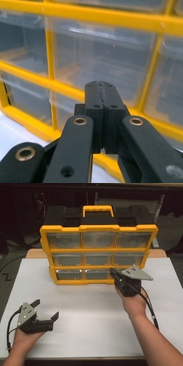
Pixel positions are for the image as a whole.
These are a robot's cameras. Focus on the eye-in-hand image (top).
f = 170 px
I'd like the distance from the camera to pixel (x=85, y=80).
a: 0.052 meters
b: 0.082 meters
c: 0.127 meters
d: 0.198 meters
Answer:
d: 0.198 meters
I'd like the distance from the camera to pixel (x=148, y=71).
a: 0.154 meters
b: 0.220 meters
Answer:
a: 0.154 meters
I'd like the distance from the camera to pixel (x=89, y=136).
a: 0.064 meters
b: 0.013 meters
c: 0.029 meters
d: 0.006 meters
Answer:
a: 0.064 meters
I'd like the distance from the camera to pixel (x=47, y=79).
a: 0.226 meters
b: 0.124 meters
c: 0.414 meters
d: 0.757 meters
Answer:
a: 0.226 meters
I'd like the distance from the camera to pixel (x=134, y=36).
a: 0.145 meters
b: 0.087 meters
Answer:
a: 0.145 meters
I'd like the distance from the camera to pixel (x=119, y=135).
a: 0.059 meters
b: 0.084 meters
Answer:
b: 0.084 meters
Can you tell how far pixel (x=171, y=130) is from the camera?
a: 0.164 meters
b: 0.234 meters
Answer:
a: 0.164 meters
